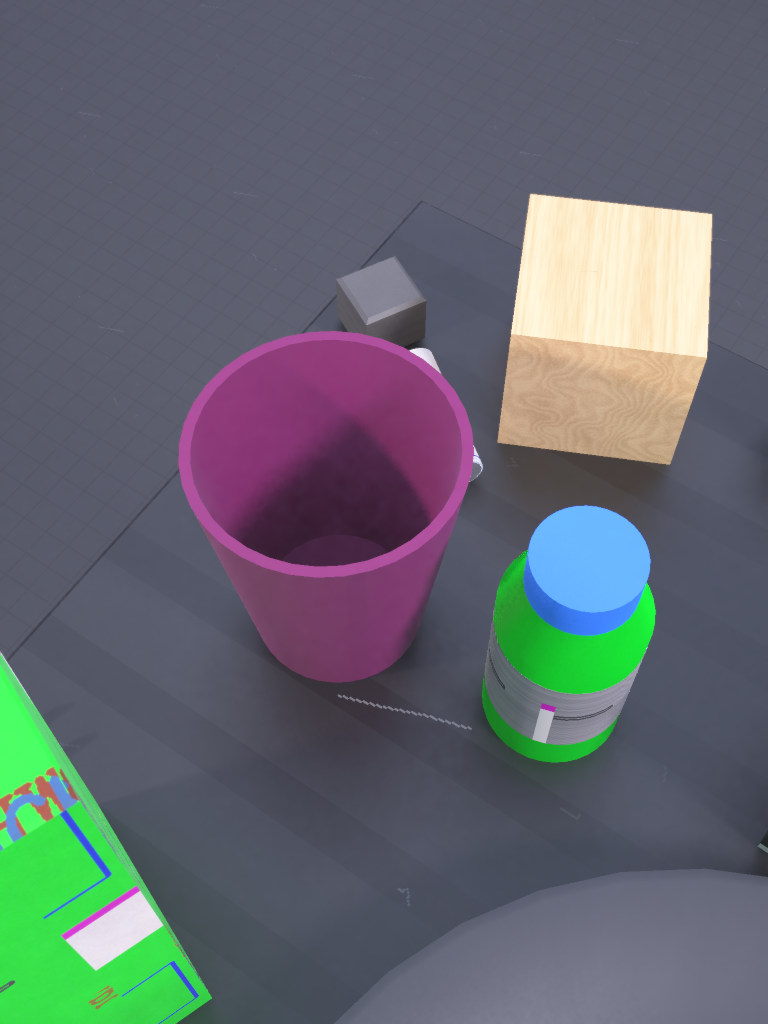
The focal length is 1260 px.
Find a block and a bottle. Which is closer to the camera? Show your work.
Block: pixel (607, 328), depth ≈ 38.5 cm
Bottle: pixel (568, 634), depth ≈ 31.6 cm
Compare the depths: 31.6 < 38.5
Closer: bottle
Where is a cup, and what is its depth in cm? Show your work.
Location: (329, 493)
Edges: (265, 343), (418, 625)
Size in the image = √((418 − 265)² + (625 − 343)²) = 321 px
Real size ≈ 9.6 cm
Depth = focal length × real size / size in the image = 1260 × 9.6 / 321 = 37.7 cm
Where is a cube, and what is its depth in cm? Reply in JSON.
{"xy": [382, 303], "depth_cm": 43.7}
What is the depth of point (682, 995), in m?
0.33
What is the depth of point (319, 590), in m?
0.31
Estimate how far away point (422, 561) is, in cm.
32.3
